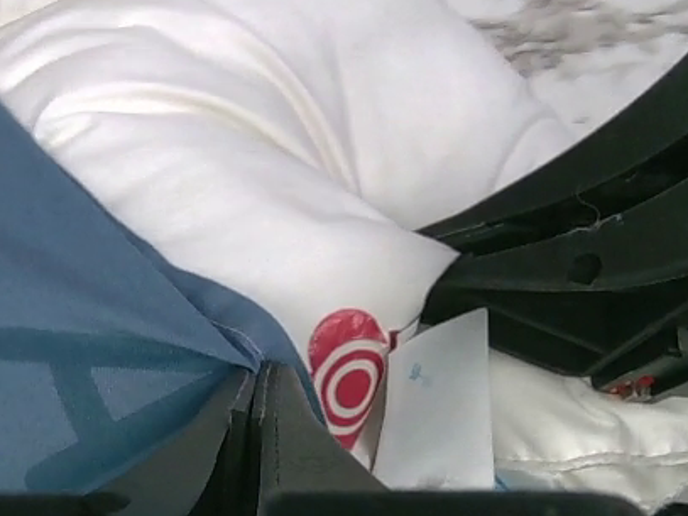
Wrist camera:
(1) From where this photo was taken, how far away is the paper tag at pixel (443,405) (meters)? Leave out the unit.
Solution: 0.202
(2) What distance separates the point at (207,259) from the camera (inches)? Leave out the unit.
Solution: 7.3
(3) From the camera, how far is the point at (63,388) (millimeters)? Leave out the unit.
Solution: 178
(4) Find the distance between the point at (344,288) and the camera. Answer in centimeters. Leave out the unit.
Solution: 18.3
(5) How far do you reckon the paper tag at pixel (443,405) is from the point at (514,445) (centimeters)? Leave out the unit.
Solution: 3.8
